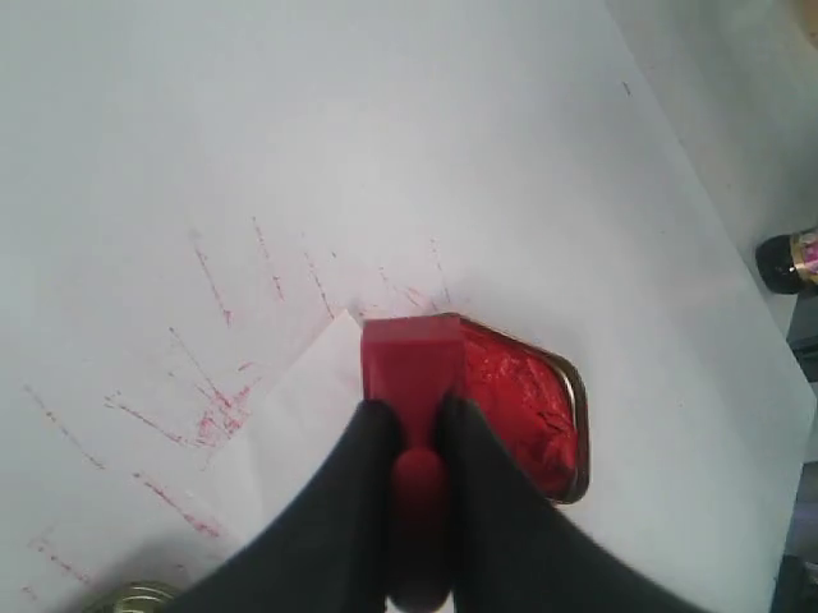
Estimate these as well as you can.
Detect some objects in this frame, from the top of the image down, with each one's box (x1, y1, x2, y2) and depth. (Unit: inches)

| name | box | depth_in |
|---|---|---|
| dark bottle | [755, 229, 818, 294] | 27.5 |
| white paper sheet | [208, 312, 362, 541] | 10.8 |

